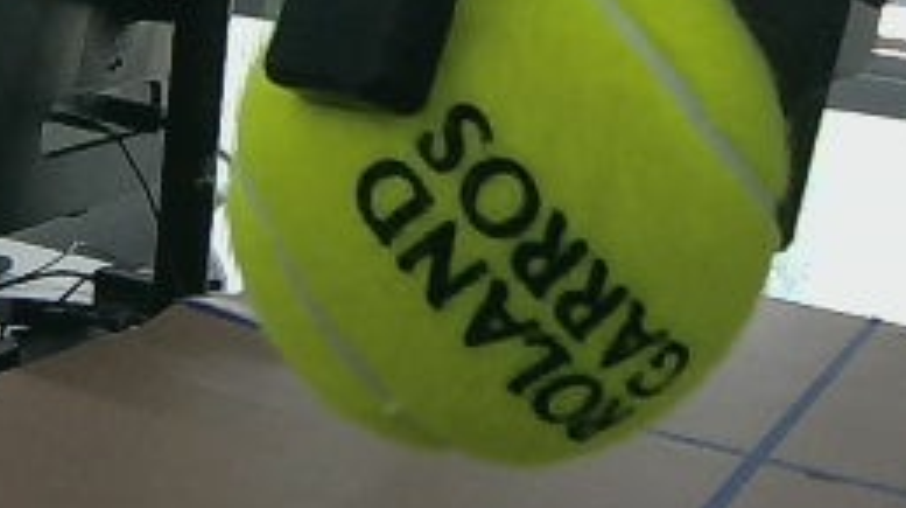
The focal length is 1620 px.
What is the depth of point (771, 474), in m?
0.92
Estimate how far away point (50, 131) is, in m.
1.16
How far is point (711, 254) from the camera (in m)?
0.18
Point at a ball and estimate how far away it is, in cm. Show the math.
Location: (512, 271)
Edges: (295, 367), (745, 34)
Apparent size = sqrt((745 - 295)^2 + (367 - 34)^2) = 560 px
Physical size ≈ 6.3 cm
Distance = focal length * physical size / apparent size = 1620 * 6.3 / 560 = 18.2 cm
